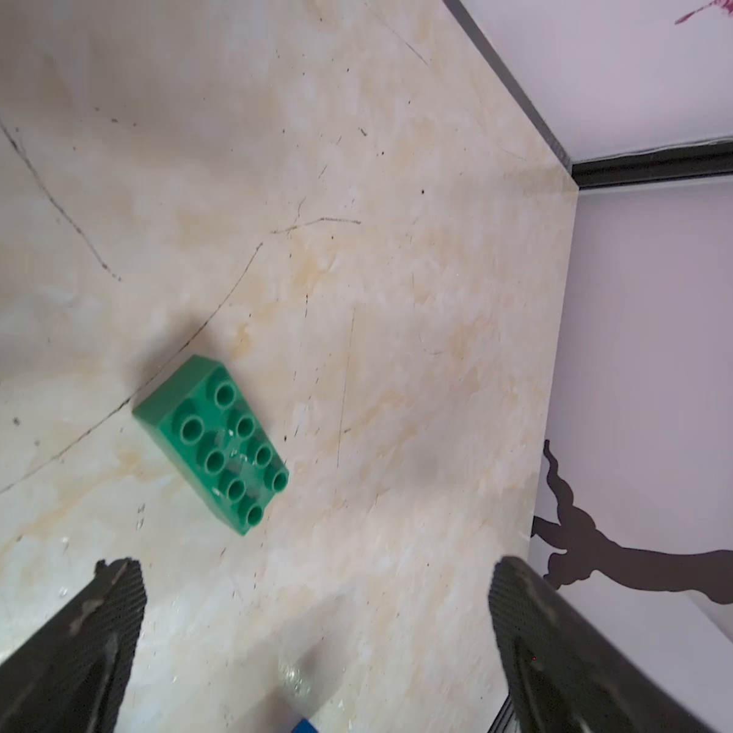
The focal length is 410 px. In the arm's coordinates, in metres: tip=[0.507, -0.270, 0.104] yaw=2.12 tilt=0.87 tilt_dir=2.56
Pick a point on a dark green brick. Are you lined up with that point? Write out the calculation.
Dark green brick: at (213, 444)
Spot straight below the gripper: (146, 474)
Gap right in the image ≈ 0.015 m
Gap up in the image ≈ 0.013 m
Image right, in the arm's axes = (cos(yaw), sin(yaw)) = (cos(2.12), sin(2.12)) = (-0.522, 0.853)
Image up, in the arm's axes = (-sin(yaw), cos(yaw)) = (-0.853, -0.522)
Move = gap right × image right + gap up × image up = 0.015 × (-0.522, 0.853) + 0.013 × (-0.853, -0.522) = (-0.019, 0.006) m
Target = tip + move = (0.507, -0.270) + (-0.019, 0.006) = (0.488, -0.264) m
Distance to move = √((-0.019)² + 0.006²) = 0.01992 m
Lined up (within 0.02 m)? 0.01992 < 0.02, so yes
